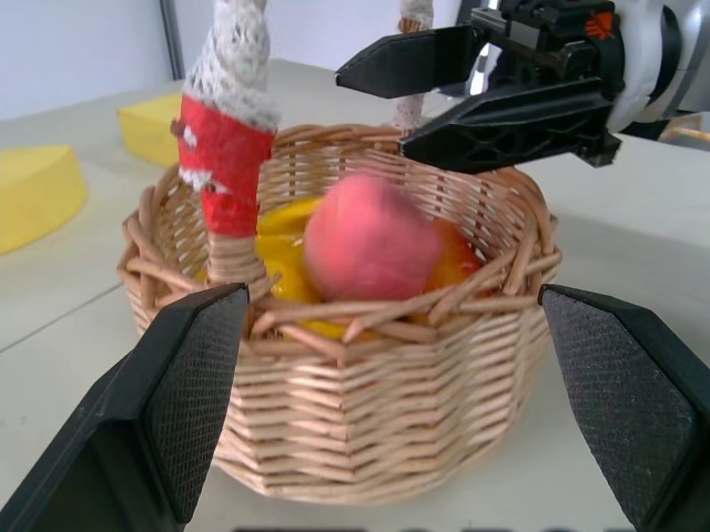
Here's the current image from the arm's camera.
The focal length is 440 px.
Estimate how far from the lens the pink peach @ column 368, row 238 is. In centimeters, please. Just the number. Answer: 20.5
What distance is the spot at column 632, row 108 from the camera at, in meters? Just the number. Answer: 0.162
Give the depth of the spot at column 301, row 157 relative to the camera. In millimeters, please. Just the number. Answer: 304
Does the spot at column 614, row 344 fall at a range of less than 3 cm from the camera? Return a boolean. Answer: False
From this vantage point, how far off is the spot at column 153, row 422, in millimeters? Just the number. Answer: 60
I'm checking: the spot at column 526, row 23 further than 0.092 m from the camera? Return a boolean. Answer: True
